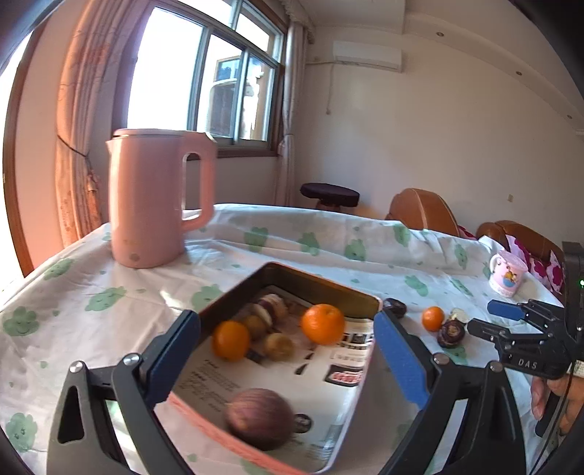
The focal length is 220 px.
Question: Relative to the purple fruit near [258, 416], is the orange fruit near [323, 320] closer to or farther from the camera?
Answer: farther

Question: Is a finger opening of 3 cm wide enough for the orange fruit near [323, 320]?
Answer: nope

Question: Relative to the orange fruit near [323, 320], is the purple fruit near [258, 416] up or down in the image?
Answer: down

